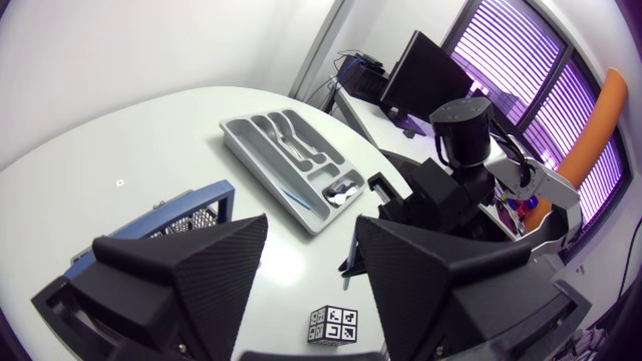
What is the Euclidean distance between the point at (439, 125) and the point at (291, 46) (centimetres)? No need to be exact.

Approximately 106 centimetres.

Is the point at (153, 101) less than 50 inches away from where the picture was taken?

yes

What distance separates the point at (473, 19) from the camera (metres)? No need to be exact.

That's 1.37 metres.

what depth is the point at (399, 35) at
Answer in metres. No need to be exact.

It's about 1.76 metres away.

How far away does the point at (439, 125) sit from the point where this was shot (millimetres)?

Estimated at 205 millimetres.

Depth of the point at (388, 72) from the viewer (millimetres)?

About 1960 millimetres.

